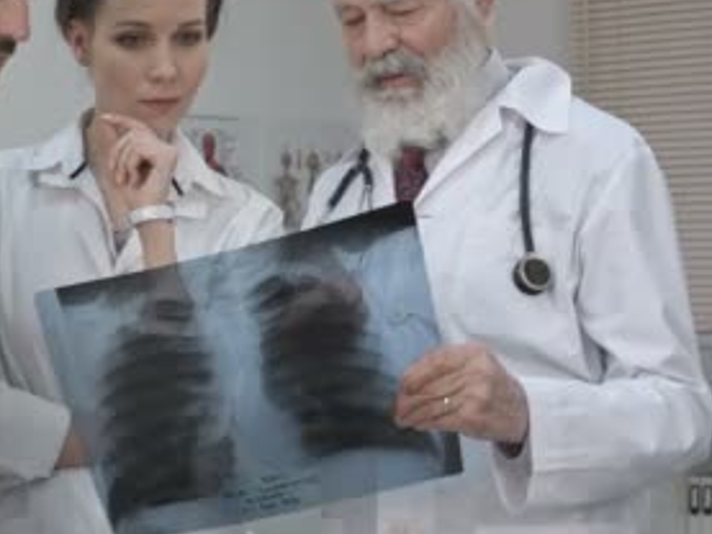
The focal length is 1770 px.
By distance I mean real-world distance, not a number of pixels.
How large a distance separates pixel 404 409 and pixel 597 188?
35 centimetres

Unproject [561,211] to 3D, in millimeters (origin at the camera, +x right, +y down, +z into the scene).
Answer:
(226, -61, 1978)

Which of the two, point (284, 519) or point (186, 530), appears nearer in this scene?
point (186, 530)

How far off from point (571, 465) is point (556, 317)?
177 millimetres

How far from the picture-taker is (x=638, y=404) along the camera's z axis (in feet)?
6.18

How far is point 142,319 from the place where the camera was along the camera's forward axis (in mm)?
1832

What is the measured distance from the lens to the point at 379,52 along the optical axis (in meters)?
2.09

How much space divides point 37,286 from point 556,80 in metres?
0.67

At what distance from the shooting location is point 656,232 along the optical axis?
197 cm

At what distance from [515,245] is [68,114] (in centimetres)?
210

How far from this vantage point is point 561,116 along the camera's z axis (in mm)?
2027

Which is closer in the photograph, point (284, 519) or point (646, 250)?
point (646, 250)

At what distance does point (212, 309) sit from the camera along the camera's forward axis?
1.84 metres

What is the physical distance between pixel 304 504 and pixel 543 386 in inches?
11.0

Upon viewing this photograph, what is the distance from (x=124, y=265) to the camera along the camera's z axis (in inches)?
83.8

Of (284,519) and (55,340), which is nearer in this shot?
(55,340)

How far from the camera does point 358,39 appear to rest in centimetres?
211

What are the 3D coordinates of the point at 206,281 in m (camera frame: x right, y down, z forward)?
(-0.15, 0.01, 1.83)

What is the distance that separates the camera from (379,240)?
1.80 metres

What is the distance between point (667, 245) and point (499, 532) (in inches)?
14.3

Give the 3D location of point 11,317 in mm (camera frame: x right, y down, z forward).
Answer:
(-420, 61, 2143)
